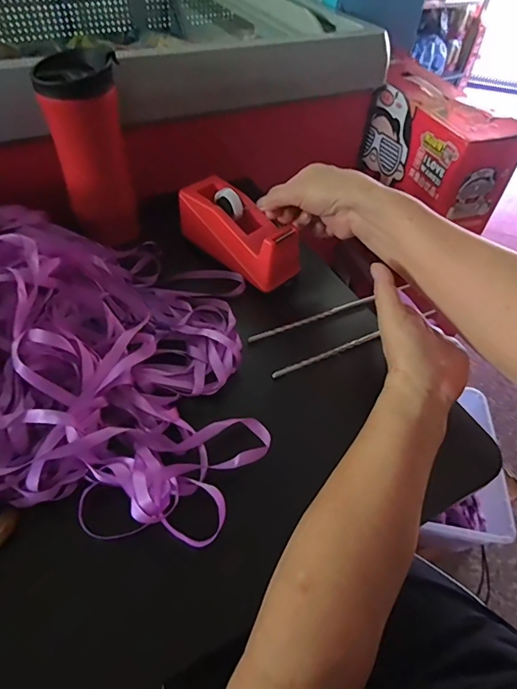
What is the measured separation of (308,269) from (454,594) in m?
0.430

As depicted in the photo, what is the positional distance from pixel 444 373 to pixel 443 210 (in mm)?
348

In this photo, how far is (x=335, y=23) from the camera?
66.2 cm

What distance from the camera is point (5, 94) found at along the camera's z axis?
0.454 m

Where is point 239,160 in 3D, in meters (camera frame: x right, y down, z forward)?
(-0.027, -0.259, 0.612)

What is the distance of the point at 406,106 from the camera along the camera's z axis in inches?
24.38

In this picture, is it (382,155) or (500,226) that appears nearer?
(382,155)

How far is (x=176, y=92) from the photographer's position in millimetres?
584

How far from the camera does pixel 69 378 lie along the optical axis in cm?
37.4

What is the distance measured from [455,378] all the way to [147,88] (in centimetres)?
52.6

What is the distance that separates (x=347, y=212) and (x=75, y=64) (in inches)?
12.29

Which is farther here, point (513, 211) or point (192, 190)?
point (513, 211)

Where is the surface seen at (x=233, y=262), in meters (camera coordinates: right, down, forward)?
(-0.028, -0.094, 0.496)

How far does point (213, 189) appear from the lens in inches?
20.57

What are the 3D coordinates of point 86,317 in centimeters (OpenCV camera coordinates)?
(-16.7, -2.6, 42.3)

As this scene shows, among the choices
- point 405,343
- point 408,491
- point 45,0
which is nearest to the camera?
point 408,491

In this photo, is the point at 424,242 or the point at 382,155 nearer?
the point at 424,242

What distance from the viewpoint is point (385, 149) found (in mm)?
678

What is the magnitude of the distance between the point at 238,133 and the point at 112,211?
0.213m

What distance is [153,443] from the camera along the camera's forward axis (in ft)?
1.159

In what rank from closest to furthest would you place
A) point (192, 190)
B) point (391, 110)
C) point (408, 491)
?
1. point (408, 491)
2. point (192, 190)
3. point (391, 110)

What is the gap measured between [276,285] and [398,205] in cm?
15.7

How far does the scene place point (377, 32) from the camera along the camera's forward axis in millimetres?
599
